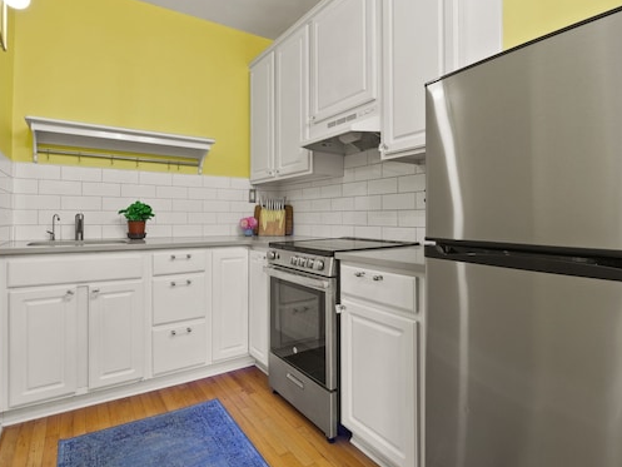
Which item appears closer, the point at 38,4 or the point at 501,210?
the point at 501,210

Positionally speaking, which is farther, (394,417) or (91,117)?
(91,117)

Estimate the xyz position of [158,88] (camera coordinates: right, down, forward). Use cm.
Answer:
(-122, -116, 274)

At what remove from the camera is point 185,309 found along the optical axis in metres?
2.30

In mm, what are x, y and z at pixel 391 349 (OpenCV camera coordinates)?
(321, 473, 1503)

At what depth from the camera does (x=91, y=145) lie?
8.00 ft

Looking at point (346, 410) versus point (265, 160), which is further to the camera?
point (265, 160)

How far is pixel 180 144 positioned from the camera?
261cm

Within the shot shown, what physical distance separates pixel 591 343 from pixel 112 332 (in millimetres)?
2193

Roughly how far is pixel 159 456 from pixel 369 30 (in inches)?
93.4

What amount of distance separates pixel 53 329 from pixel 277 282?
1.27 m

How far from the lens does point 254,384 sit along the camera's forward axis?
2356 millimetres

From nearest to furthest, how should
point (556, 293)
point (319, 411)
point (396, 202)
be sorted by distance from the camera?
point (556, 293), point (319, 411), point (396, 202)

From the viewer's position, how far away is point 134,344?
2.13 metres

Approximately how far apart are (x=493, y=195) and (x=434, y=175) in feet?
0.63

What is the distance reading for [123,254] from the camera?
2.08 metres

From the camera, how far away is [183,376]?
7.74 ft

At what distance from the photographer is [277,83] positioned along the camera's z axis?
2750 mm

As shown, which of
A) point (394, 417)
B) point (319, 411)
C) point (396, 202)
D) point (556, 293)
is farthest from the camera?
point (396, 202)

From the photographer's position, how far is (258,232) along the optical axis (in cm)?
308

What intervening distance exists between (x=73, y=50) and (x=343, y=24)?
1.91 m

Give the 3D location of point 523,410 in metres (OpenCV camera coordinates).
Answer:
(0.49, 0.41, 0.89)

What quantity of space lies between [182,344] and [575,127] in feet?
7.43
